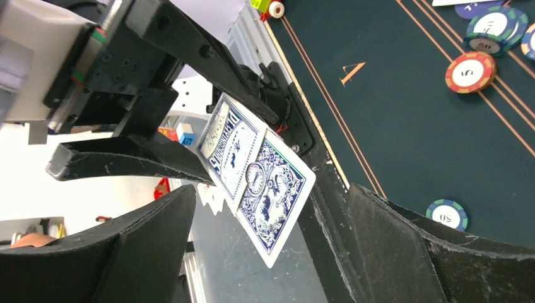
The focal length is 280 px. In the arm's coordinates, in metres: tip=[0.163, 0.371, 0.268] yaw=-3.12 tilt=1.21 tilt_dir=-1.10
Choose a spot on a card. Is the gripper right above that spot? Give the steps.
Card: pixel (281, 178)
Spot straight below the gripper: (278, 203)
Error right in the image ≈ 0.004 m
Error up in the image ≈ 0.014 m
Image right, in the arm's axes = (cos(yaw), sin(yaw)) = (cos(-3.12), sin(-3.12)) = (-1.000, -0.022)
Image up, in the arm's axes = (-sin(yaw), cos(yaw)) = (0.022, -1.000)
Move = error right * image right + error up * image up = 0.004 * (-1.000, -0.022) + 0.014 * (0.022, -1.000) = (-0.004, -0.014) m
Goal = tip + move = (0.163, 0.371) + (-0.004, -0.014) = (0.159, 0.357) m
Length of the move = sqrt((-0.004)^2 + (-0.014)^2) = 0.015 m
Lined up (within 0.02 m)? 0.015 < 0.02, so yes
